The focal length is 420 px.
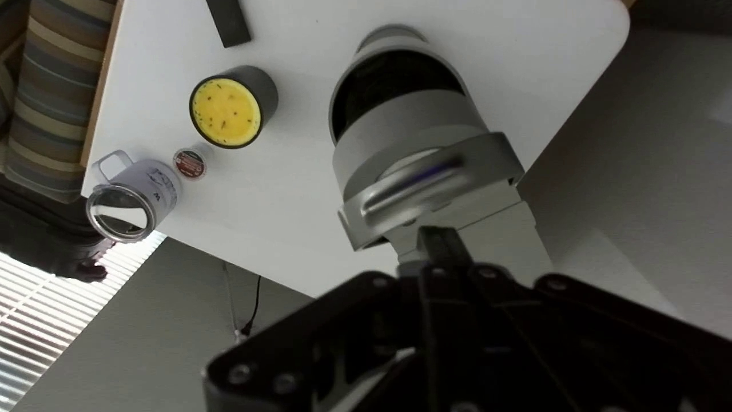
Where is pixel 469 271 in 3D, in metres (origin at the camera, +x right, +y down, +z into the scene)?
(0.032, 0.020, 0.131)

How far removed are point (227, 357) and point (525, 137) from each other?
589 millimetres

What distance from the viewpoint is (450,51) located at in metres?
0.555

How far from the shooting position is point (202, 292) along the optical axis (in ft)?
3.607

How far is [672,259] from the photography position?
60.2cm

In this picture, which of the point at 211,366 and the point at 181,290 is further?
the point at 181,290

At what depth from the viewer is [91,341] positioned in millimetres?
892

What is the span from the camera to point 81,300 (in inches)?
39.84

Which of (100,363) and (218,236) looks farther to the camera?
(100,363)

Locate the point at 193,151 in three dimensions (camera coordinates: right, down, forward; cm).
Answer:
(-23.9, -7.9, 58.1)

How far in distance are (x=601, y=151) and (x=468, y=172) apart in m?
0.679

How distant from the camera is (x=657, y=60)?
761mm

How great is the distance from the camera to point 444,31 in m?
0.544

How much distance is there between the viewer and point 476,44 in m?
0.550

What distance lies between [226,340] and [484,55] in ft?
2.816

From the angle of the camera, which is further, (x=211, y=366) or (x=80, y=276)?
(x=80, y=276)

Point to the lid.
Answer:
[409,123]

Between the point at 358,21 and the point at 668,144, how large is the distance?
0.533 meters
